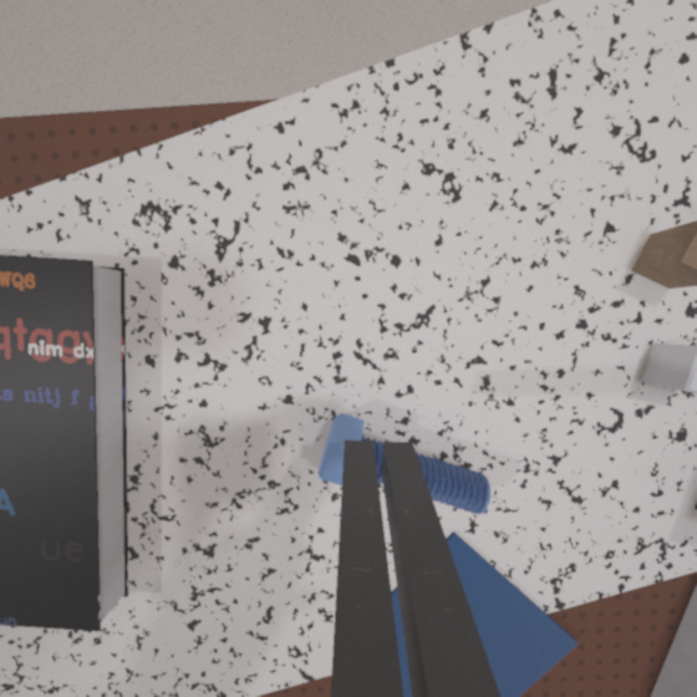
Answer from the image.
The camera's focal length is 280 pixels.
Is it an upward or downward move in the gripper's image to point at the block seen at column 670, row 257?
up

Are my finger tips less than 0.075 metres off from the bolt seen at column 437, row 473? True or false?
true

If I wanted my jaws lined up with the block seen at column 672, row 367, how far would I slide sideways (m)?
right: 0.150 metres

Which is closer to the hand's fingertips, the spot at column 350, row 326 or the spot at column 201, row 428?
the spot at column 350, row 326

